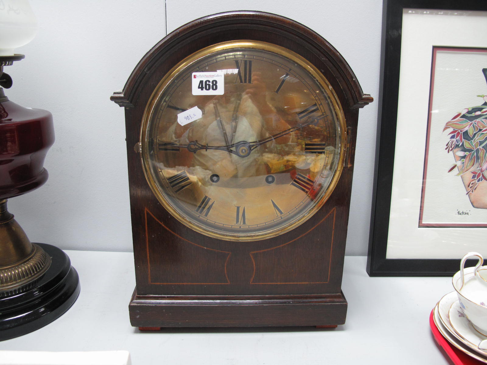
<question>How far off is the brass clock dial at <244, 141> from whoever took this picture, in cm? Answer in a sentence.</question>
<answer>The range from the camera to the brass clock dial at <244, 141> is 68.6 cm.</answer>
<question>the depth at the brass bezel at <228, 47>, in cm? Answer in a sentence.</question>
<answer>In camera coordinates, the brass bezel at <228, 47> has a depth of 66.4 cm.</answer>
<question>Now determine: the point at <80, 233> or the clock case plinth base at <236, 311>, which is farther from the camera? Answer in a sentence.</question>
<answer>Looking at the point at <80, 233> and the clock case plinth base at <236, 311>, the one further back is the point at <80, 233>.</answer>
